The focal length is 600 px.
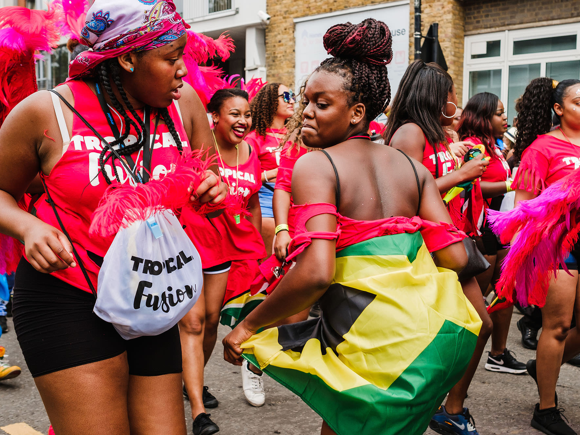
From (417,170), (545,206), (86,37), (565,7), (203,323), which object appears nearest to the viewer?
(86,37)

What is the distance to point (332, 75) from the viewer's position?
2.20 metres

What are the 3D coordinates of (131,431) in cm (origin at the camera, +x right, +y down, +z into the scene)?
(-53, 71, 197)

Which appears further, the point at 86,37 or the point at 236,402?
the point at 236,402

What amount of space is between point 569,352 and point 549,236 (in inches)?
49.8

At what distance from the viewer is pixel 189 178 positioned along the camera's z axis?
187 cm

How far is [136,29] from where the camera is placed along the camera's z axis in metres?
1.83

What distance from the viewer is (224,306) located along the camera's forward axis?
4143mm

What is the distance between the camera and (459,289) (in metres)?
2.08

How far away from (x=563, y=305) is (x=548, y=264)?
2.39 feet

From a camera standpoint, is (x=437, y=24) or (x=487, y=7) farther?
(x=487, y=7)

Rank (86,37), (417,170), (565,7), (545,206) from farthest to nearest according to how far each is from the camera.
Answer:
(565,7) > (545,206) > (417,170) > (86,37)

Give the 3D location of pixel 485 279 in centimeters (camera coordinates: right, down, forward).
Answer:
(140, 44, 429)

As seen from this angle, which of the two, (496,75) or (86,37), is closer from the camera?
(86,37)

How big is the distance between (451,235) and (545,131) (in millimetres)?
2289

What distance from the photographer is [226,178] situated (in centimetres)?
424

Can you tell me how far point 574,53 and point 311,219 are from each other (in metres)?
11.6

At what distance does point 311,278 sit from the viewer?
1934mm

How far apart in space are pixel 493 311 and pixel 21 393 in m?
3.26

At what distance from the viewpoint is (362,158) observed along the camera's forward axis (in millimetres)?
2140

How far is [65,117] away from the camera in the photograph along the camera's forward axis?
184 centimetres

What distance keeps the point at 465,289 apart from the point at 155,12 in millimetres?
2335

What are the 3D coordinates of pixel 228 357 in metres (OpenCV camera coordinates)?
(-0.22, 0.51, 2.17)
